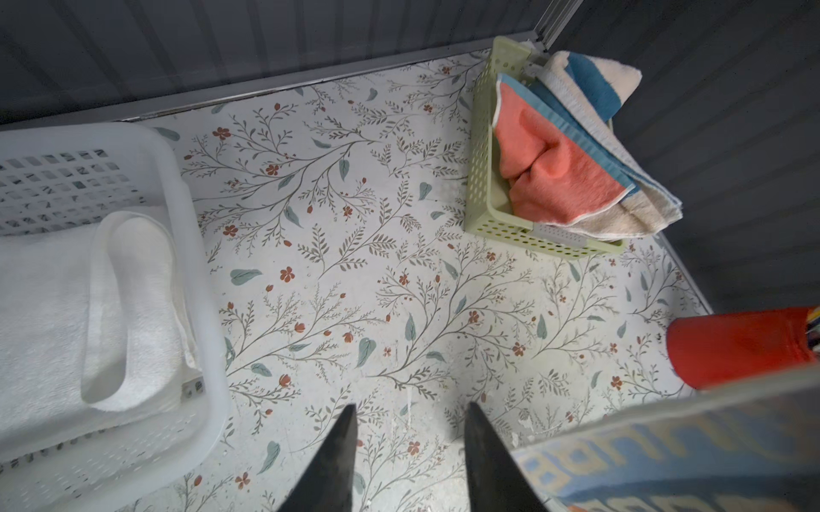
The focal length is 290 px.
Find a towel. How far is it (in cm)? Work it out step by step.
Position in the image: (625, 207)
Edge pixels: (513, 79), (617, 238)
Span in the image = sqrt((617 - 513)^2 + (238 - 79)^2) = 190 px
Real span ≈ 24.1 cm
Depth = focal length * real span / span in the image = 290 * 24.1 / 190 = 36.8 cm
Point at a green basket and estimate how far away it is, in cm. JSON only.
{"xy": [491, 221], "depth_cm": 37.1}
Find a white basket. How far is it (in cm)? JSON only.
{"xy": [75, 173], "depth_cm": 24.6}
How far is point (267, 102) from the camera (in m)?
0.40
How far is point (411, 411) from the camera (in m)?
0.34
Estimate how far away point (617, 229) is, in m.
0.37
